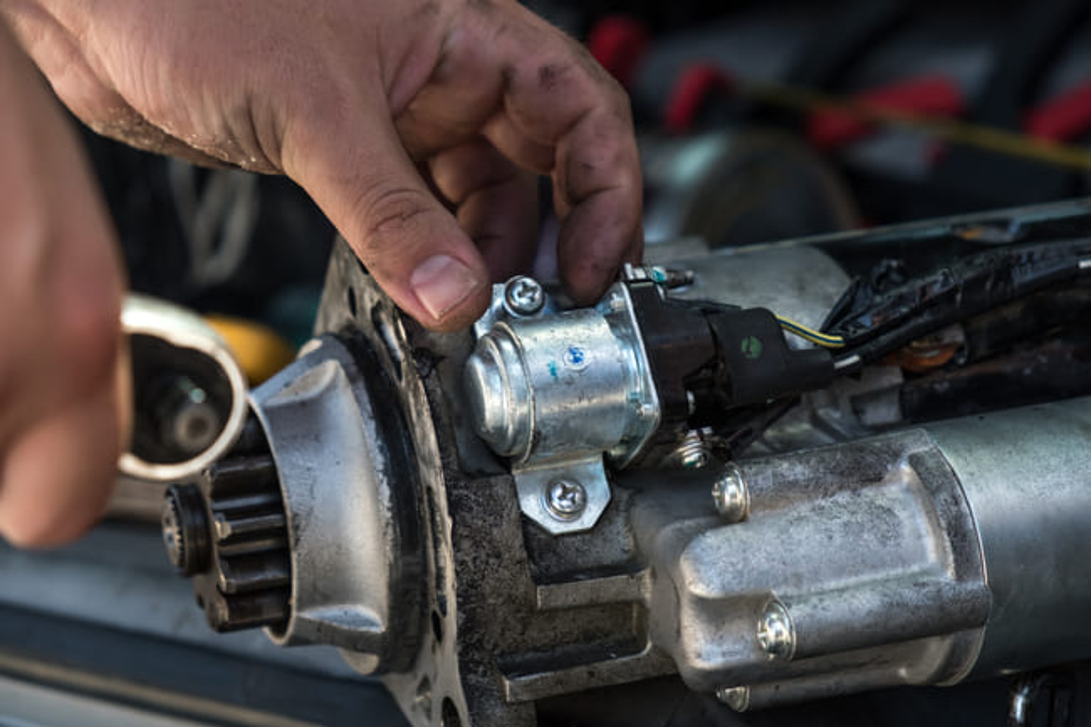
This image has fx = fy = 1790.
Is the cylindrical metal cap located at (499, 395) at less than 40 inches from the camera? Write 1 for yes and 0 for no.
1
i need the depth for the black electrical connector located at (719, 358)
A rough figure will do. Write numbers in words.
Twenty inches
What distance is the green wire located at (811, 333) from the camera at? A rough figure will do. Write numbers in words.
Twenty-one inches
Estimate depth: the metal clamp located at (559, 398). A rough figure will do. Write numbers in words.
Nineteen inches
